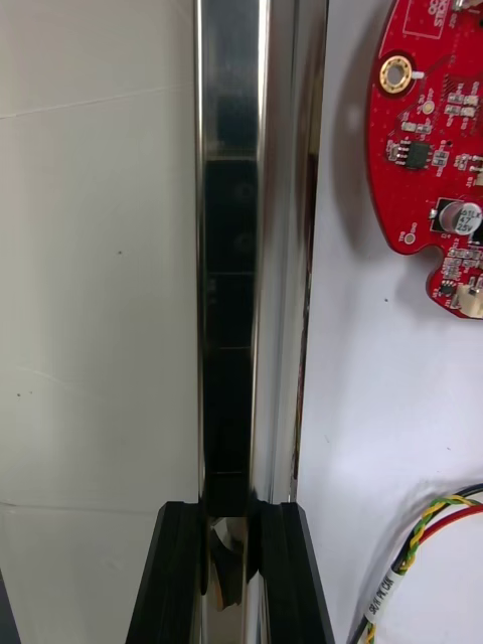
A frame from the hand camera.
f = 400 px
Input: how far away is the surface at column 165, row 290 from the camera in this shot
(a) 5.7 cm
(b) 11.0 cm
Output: (b) 11.0 cm
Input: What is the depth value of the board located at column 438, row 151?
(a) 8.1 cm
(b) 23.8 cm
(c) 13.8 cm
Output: (a) 8.1 cm
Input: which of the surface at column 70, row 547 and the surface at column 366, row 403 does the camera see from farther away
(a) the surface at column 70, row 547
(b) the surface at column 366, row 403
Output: (a) the surface at column 70, row 547
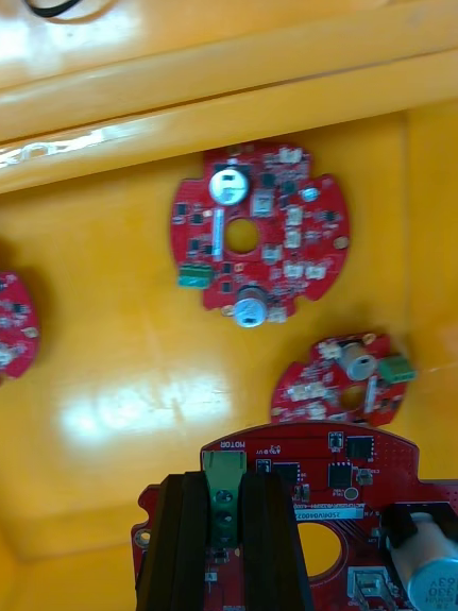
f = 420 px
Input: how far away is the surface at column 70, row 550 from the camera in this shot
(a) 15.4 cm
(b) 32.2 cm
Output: (b) 32.2 cm
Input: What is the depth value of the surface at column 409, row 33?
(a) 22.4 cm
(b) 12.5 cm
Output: (b) 12.5 cm
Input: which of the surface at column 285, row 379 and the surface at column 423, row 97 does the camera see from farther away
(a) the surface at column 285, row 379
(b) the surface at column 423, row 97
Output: (a) the surface at column 285, row 379
